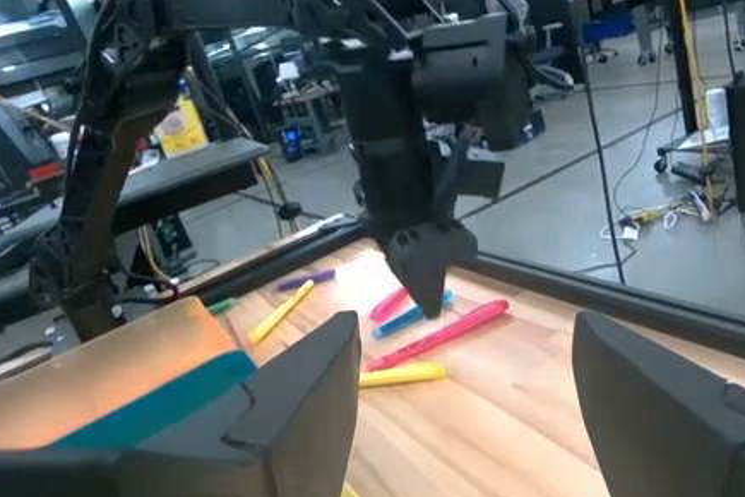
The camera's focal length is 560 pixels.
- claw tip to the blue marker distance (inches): 16.9
